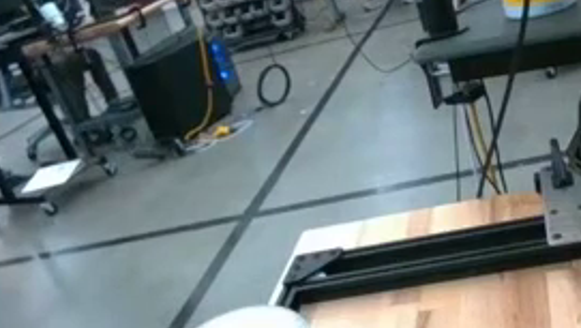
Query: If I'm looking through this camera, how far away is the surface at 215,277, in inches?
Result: ~113.0 inches
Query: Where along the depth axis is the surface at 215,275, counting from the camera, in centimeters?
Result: ~287.0 centimeters
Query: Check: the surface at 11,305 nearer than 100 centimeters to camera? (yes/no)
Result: no
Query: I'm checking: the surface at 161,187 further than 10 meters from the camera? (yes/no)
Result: no
